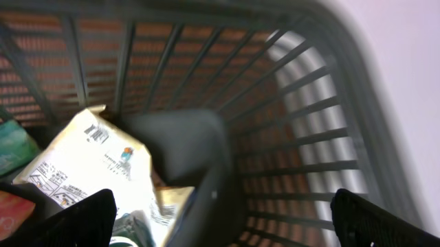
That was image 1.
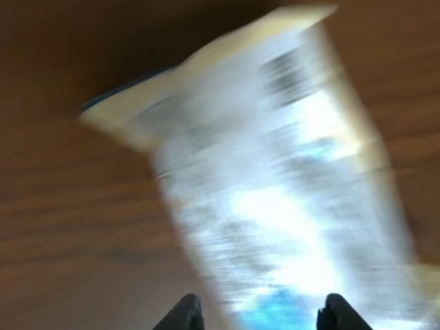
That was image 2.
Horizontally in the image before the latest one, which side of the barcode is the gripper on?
Right

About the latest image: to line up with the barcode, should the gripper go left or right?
Right

